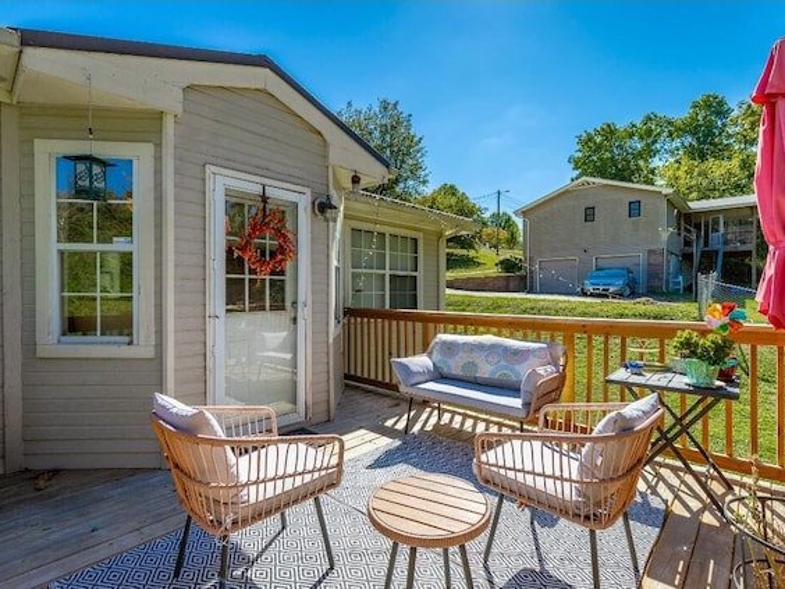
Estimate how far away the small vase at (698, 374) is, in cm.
284.0
